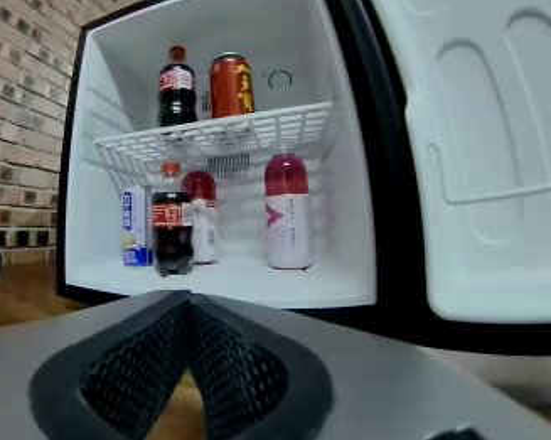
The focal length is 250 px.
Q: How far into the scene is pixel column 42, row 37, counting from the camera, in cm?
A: Estimated at 44.4 centimetres.
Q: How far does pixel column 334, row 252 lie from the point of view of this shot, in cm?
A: I'd say 39.7 centimetres.
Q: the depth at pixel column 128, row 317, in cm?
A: I'd say 8.0 centimetres.
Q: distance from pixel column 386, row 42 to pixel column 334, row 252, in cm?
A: Around 28.4 centimetres.
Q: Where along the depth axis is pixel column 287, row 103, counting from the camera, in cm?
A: It's roughly 46.3 centimetres from the lens.
